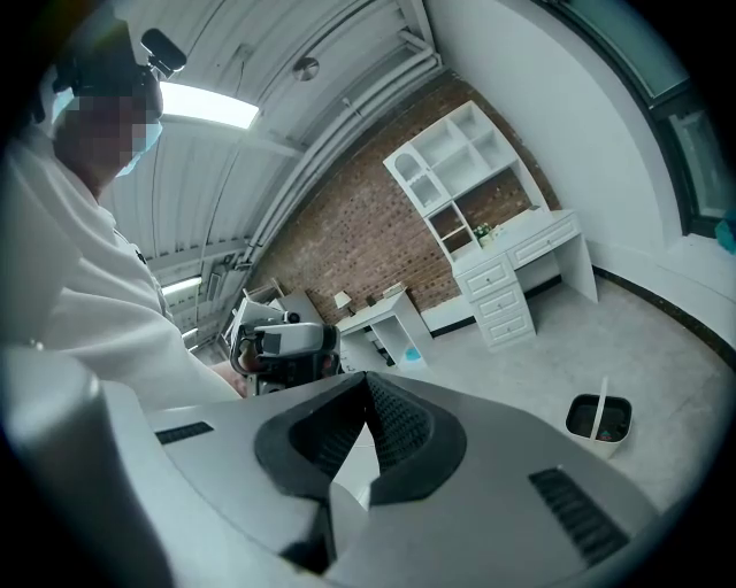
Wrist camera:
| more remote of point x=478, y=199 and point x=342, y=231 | Point x=342, y=231 |
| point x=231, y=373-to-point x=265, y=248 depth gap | 8.0 feet |
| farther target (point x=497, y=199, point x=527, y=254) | Point x=497, y=199 |
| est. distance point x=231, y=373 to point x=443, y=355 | 5.9 feet |
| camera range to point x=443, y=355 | 5.3 feet |
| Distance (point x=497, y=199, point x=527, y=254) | 2.6 feet |
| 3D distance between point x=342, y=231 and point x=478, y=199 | 5.2 feet |
